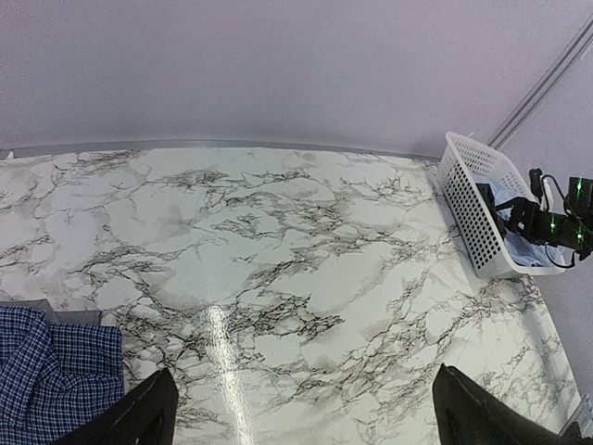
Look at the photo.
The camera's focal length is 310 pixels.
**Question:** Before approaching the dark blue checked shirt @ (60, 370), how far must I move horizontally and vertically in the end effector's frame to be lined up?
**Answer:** 23.0cm to the left; 12.4cm down

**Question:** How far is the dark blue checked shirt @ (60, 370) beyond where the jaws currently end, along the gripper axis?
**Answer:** Approx. 7.6cm

